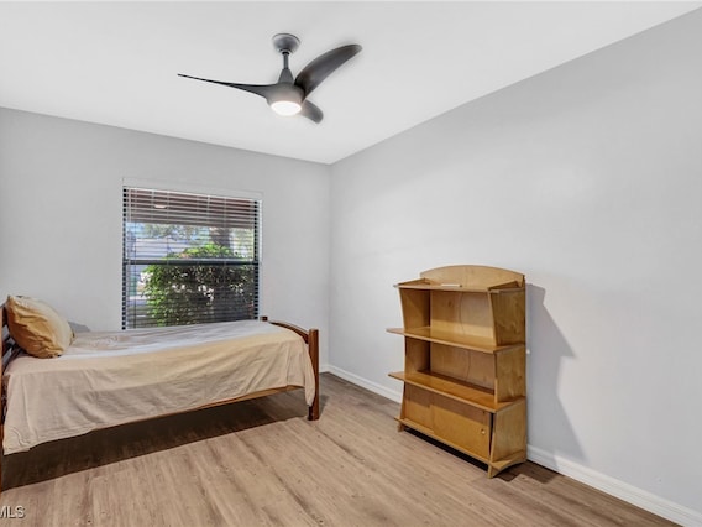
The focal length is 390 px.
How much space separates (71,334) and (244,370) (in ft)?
4.22

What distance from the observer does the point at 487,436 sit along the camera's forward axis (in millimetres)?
2439

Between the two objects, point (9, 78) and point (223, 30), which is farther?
point (9, 78)

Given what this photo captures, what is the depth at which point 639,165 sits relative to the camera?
2.14 m

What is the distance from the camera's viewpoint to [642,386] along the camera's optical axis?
2.13m

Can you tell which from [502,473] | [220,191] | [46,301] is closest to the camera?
[502,473]

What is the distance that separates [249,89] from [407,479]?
7.95 feet

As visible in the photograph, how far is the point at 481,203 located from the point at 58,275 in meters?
3.42

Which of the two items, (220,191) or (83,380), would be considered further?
(220,191)

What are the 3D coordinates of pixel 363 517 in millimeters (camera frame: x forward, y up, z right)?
(1981, -1274, 62)

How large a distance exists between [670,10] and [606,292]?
142 cm

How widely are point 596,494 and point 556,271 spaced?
1.25 meters

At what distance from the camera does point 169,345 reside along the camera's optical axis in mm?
2732

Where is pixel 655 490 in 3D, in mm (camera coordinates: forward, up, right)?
(2073, -1155, 1547)

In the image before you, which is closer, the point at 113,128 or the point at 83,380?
the point at 83,380

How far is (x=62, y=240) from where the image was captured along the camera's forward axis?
3.18m

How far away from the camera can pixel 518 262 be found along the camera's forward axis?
269cm

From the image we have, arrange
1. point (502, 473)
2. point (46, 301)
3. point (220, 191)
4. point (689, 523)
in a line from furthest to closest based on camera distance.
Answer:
1. point (220, 191)
2. point (46, 301)
3. point (502, 473)
4. point (689, 523)

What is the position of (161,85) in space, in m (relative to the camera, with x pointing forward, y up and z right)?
(2.65, 1.22, -1.31)

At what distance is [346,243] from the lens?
173 inches

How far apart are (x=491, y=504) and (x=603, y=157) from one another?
1991mm

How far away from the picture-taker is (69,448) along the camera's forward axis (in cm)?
260

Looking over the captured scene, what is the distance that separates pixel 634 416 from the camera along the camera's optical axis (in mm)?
2153
